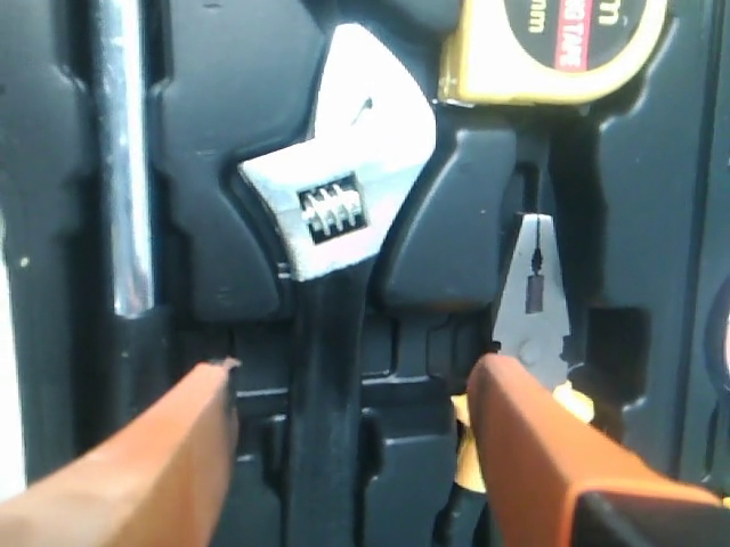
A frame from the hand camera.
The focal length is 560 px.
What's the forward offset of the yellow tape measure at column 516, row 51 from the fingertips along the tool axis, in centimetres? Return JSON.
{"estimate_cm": 5.0}
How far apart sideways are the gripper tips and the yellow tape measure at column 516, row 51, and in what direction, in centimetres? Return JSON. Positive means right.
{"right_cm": 4.0}
